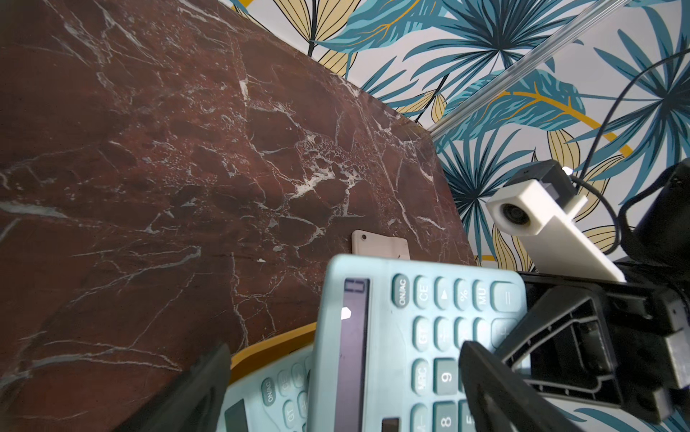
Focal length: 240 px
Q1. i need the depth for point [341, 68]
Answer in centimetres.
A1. 59.6 cm.

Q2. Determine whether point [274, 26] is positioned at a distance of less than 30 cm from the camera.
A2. No.

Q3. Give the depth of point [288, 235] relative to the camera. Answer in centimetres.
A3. 32.2 cm.

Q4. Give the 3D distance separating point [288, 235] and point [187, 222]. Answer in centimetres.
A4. 11.6 cm.

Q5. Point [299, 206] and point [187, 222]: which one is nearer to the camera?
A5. Point [187, 222].

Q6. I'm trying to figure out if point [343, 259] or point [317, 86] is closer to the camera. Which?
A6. Point [343, 259].

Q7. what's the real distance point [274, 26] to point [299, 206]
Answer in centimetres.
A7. 36.9 cm.

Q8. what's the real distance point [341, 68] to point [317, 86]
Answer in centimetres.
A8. 14.8 cm.

